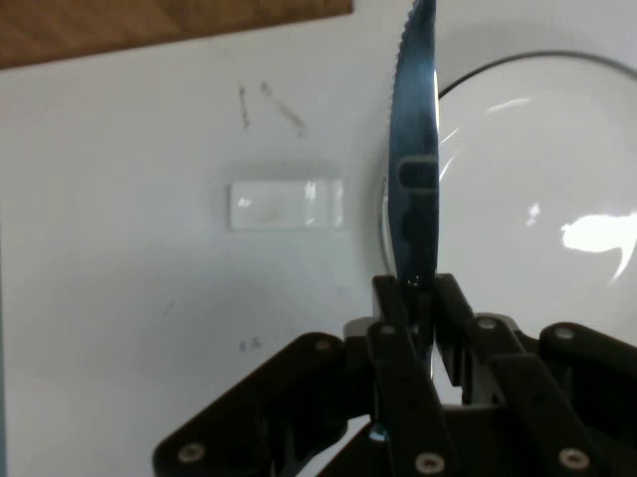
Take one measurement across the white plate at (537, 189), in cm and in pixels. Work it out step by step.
True size ≈ 16.6 cm
Opposite edges: (537, 58), (537, 333)
Apparent size = 333 − 58 = 275 px
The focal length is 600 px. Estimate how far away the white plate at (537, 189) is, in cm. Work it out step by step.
Depth = focal length × true size ÷ apparent size = 600 × 16.6 ÷ 275 = 36.2 cm
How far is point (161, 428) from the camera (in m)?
0.405
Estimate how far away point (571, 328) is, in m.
0.146
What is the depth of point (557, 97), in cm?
35.9
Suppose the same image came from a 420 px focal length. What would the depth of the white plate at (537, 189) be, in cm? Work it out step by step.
Depth = focal length × true size ÷ apparent size = 420 × 16.6 ÷ 275 = 25.4 cm
